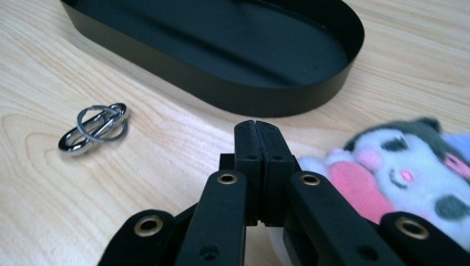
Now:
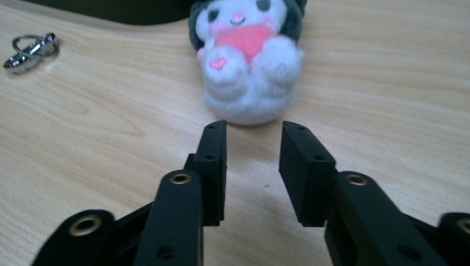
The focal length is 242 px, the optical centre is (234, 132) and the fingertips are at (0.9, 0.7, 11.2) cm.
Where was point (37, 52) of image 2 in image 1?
[103, 134]
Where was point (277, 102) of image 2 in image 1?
out of view
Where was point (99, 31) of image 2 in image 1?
[179, 109]
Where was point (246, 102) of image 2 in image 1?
out of view
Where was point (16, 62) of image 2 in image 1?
[77, 146]
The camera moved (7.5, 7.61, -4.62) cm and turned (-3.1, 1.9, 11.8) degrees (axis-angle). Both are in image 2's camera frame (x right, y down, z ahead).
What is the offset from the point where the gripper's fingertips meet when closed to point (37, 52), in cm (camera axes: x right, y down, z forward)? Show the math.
Match in image 1: (103, 134)
Lens distortion: small
With the camera's turn undone = (103, 134) rotated by (3.1, -1.9, -11.8) degrees = (95, 149)
Shift in y = 149 - 52 = 97 px
Pixels from centre = 149 - 132 = 17 px
Depth = (focal length * move down - pixels from centre * move ahead) / shift = (242 * 7.61 - 17 * (-4.62)) / 97 = (1841.62 - (-78.54)) / 97 = 1920.16 / 97 = 19.8 cm
Right of the camera ≈ -16.3 cm
Down from the camera ≈ -6.6 cm
From the fingertips = (right, down, depth) - fingertips = (-16.3, -6.6, 19.8) - (0.9, 0.7, 11.2) = (-17.2, -7.3, 8.6) cm
Would closing now pinch that exact spot? no
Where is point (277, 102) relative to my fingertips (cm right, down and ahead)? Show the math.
Match in image 1: out of view, so can't triangulate
Estimated depth ≈ 12.5 cm
Right of the camera = (x - centre x) * depth / focal length = (277 - 234) * 12.5 / 242 = 2.2 cm
Down from the camera = (y - centre y) * depth / focal length = (102 - 132) * 12.5 / 242 = -1.5 cm
From the fingertips = (right, down, depth) - fingertips = (2.2, -1.5, 12.5) - (0.9, 0.7, 11.2) = (1.3, -2.2, 1.3) cm
Would closing now pinch that exact spot? no
